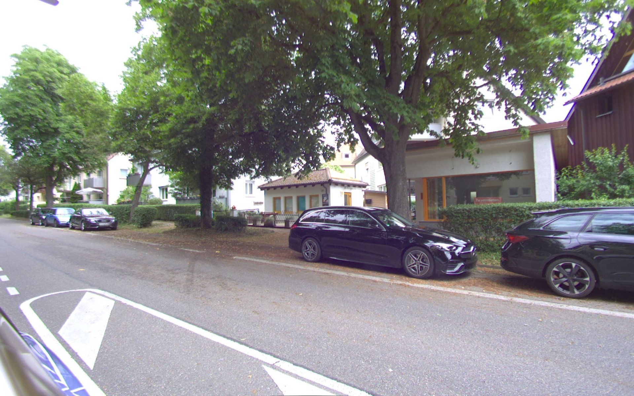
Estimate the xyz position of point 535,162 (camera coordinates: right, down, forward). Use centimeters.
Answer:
(837, -124, 1232)

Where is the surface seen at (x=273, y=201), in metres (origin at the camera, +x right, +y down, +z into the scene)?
(-2.84, 0.30, 24.30)

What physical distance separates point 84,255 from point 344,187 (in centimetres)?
1548

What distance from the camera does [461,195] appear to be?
1841cm

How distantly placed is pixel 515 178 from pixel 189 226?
17.3m

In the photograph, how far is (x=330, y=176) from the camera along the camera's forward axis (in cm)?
2139

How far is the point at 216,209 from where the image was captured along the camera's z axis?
26447mm

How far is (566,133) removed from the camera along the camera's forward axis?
11.8 metres

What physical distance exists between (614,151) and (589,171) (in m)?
0.98

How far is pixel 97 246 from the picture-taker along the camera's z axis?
40.6 feet

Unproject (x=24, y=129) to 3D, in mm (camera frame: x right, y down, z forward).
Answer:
(-25610, -5847, 29322)

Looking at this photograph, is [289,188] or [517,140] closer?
[517,140]

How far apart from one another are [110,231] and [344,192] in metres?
15.2

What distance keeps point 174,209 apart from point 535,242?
2600 centimetres

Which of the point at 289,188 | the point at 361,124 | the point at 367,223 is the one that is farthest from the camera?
the point at 289,188

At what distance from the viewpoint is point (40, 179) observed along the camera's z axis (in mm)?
40363

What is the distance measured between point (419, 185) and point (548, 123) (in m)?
6.16

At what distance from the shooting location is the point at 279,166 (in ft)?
57.0

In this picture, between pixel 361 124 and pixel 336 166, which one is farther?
pixel 336 166

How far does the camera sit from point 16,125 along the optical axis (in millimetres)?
29239

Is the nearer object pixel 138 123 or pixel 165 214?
pixel 138 123

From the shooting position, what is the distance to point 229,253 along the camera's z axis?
10.1 metres

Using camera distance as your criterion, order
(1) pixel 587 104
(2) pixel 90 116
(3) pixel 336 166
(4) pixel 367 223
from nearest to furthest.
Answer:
(4) pixel 367 223 → (1) pixel 587 104 → (2) pixel 90 116 → (3) pixel 336 166
